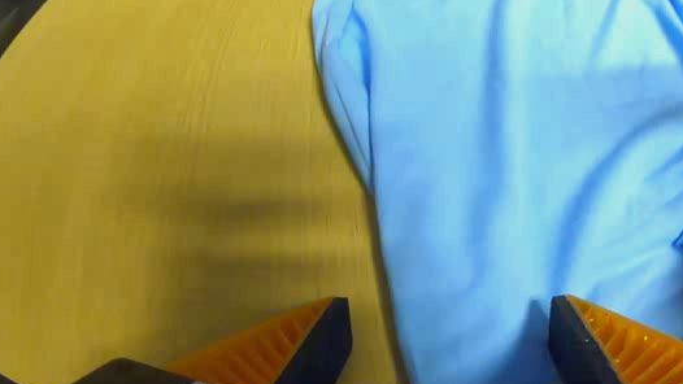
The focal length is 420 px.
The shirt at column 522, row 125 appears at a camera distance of 18 centimeters.
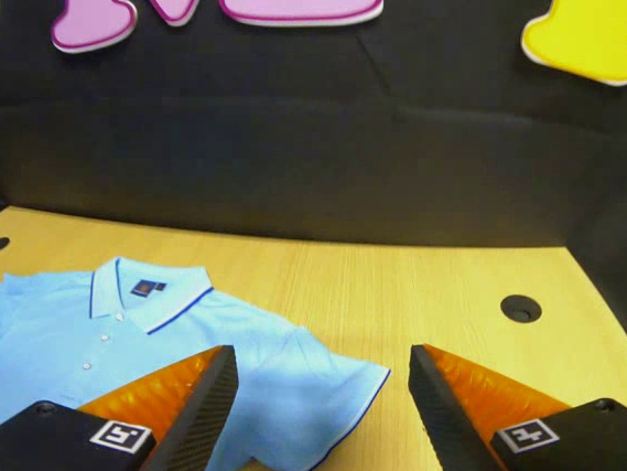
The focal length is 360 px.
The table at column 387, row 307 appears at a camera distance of 39 centimeters.
